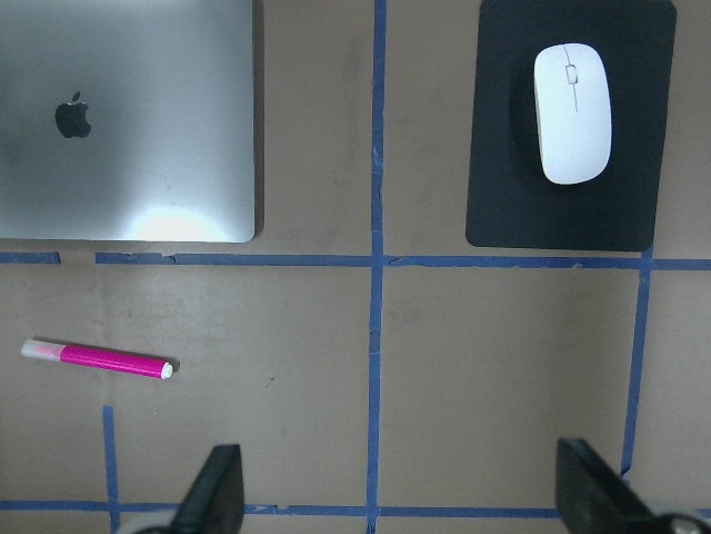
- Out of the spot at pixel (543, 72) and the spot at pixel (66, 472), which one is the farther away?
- The spot at pixel (66, 472) is the more distant one.
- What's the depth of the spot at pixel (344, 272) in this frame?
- The depth is 18.1 in.
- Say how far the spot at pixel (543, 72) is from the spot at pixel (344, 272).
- About 9.1 in apart.
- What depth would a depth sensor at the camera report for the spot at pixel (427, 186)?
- Estimated at 17.6 in.
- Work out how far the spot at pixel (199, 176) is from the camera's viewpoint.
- 17.4 in or so.
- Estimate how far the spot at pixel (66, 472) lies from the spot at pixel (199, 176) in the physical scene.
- roughly 12.2 in
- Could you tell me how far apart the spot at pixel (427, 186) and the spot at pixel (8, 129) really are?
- I get 14.2 in.
